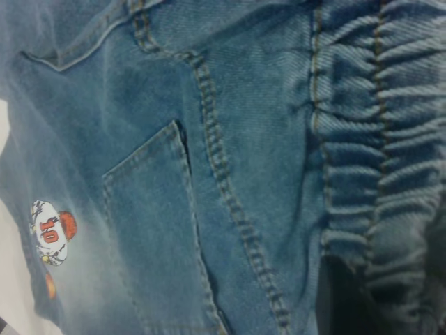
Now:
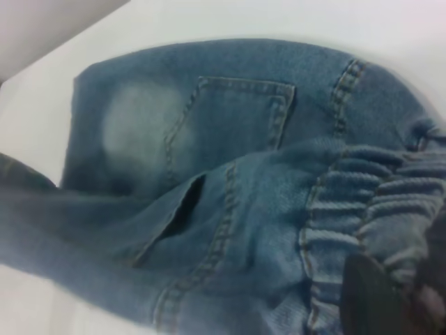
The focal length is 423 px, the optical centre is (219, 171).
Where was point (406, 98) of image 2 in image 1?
out of view
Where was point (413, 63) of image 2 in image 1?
out of view
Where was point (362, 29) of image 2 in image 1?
out of view
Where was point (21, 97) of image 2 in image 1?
out of view
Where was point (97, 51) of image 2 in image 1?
out of view
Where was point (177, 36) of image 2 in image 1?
out of view
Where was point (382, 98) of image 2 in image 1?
out of view
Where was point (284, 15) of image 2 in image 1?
out of view
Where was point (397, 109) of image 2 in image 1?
out of view
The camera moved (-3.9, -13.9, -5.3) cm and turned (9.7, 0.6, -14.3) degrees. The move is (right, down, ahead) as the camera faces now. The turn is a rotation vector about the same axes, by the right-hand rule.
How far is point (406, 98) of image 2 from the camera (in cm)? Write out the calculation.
Same point in image 1: out of view, so can't triangulate
Estimated depth ≈ 24.8 cm
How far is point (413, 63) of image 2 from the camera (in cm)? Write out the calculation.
Same point in image 1: out of view, so can't triangulate
Estimated depth ≈ 25.1 cm
